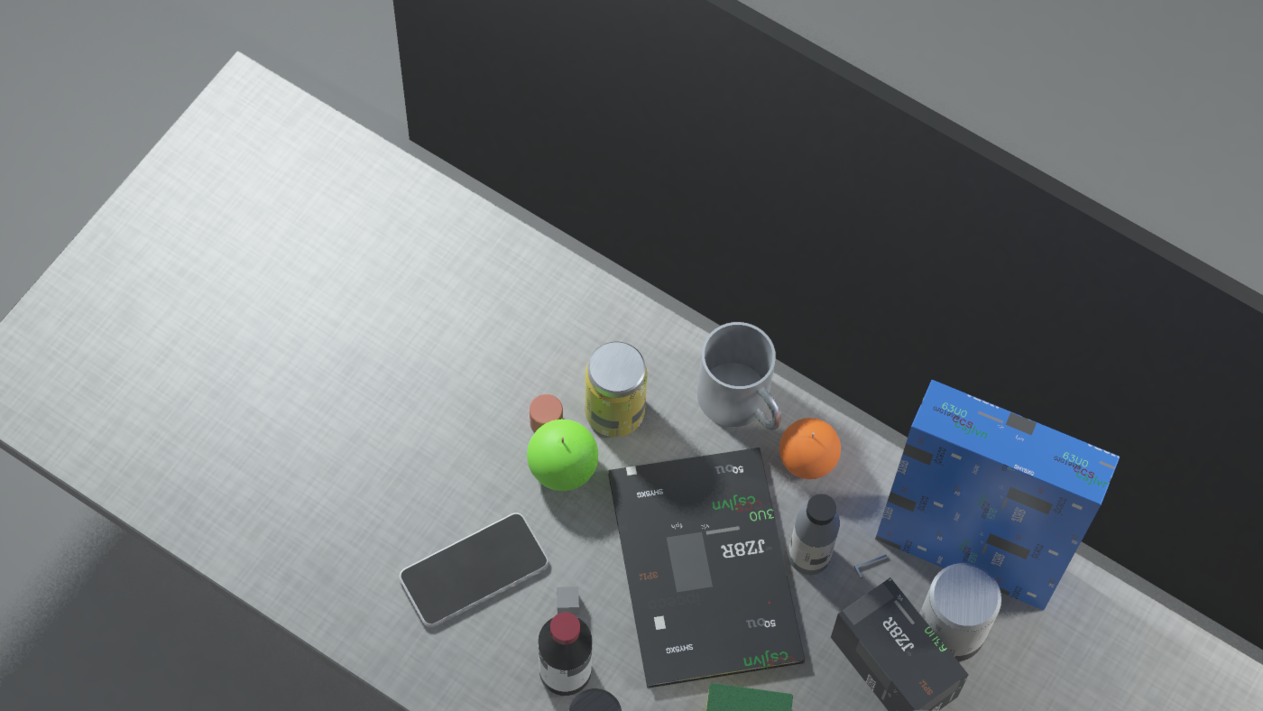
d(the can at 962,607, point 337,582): 2 feet
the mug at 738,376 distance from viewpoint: 9 feet
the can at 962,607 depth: 8 feet
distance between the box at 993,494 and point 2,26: 6 feet
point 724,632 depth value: 8 feet
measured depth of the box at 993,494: 8 feet
